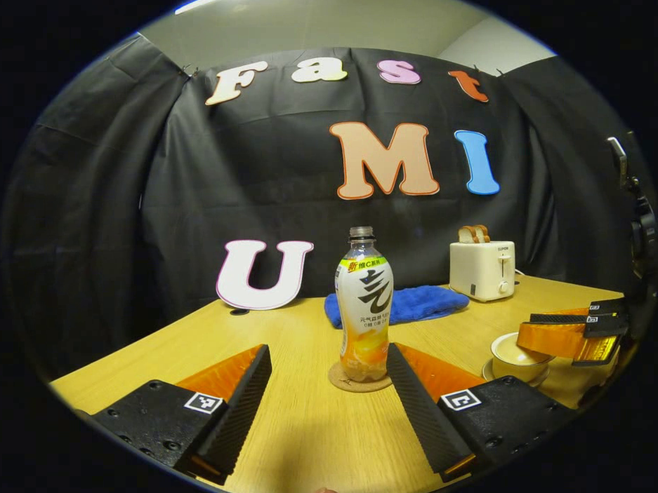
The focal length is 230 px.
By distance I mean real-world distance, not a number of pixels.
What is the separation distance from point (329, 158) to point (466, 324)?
2.450 ft

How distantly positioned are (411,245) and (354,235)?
570mm

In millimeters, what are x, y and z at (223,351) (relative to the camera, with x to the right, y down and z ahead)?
(-183, 208, 321)

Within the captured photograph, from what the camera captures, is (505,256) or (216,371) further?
(505,256)

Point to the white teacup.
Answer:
[510,362]

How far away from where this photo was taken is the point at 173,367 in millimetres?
234

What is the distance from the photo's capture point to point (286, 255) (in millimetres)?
757

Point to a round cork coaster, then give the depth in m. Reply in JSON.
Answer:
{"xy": [338, 381], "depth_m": 0.233}

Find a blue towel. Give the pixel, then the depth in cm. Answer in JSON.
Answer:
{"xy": [419, 302], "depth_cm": 46.3}

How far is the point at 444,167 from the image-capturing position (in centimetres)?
72.0

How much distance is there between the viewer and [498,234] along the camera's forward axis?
70.2 cm

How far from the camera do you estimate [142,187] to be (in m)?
0.62

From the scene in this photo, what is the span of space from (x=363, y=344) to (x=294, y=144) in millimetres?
818

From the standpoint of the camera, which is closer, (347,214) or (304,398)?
(304,398)

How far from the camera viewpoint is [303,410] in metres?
0.18

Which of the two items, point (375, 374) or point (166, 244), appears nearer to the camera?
point (375, 374)

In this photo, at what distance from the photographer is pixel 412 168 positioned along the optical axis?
2.392 ft

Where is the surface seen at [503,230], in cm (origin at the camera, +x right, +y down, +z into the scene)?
(69.6, -7.6, 70.0)

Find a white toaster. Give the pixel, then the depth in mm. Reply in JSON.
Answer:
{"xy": [482, 269], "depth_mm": 450}

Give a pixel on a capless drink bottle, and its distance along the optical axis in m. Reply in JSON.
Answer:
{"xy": [364, 302], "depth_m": 0.206}

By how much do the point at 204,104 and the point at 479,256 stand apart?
1.27 meters

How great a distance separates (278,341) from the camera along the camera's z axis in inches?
15.07
